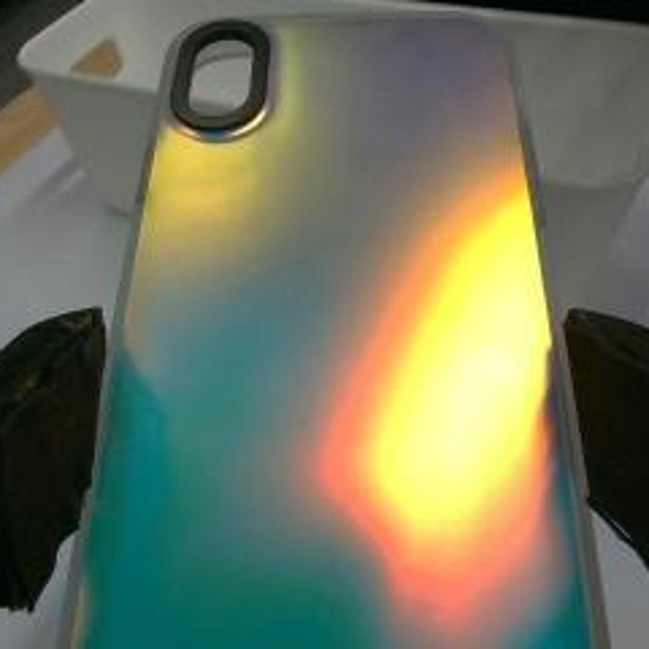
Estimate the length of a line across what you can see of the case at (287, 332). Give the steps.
Actual size: about 6.3 cm
Endpoints: (117, 332), (553, 332)
Size in the image = 553 - 117 = 436 px
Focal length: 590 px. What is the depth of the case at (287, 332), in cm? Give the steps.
Distance = focal length * actual size / size in the image = 590 * 6.3 / 436 = 8.5 cm
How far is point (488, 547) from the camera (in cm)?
7.3
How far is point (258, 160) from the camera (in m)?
0.099
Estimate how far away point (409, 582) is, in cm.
7.2
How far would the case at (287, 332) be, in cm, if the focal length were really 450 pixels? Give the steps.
Distance = focal length * actual size / size in the image = 450 * 6.3 / 436 = 6.5 cm
